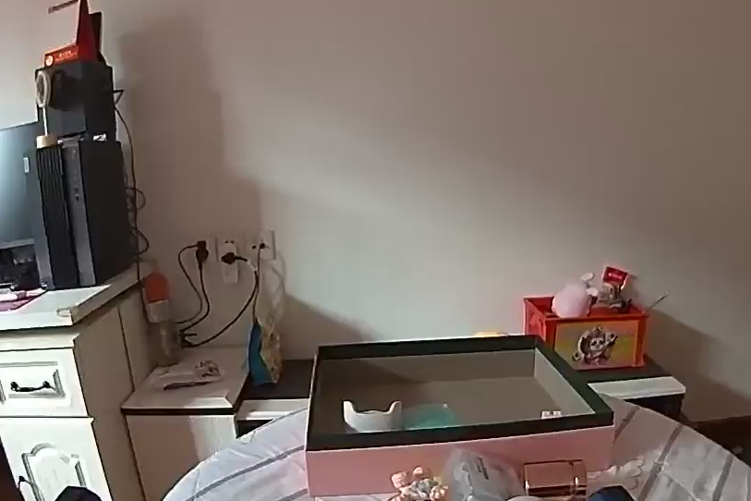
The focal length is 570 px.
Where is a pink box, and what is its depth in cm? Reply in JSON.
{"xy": [498, 396], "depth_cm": 64.6}
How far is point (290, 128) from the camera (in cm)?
152.3
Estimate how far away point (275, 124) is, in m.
1.521
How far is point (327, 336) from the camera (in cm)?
168.0
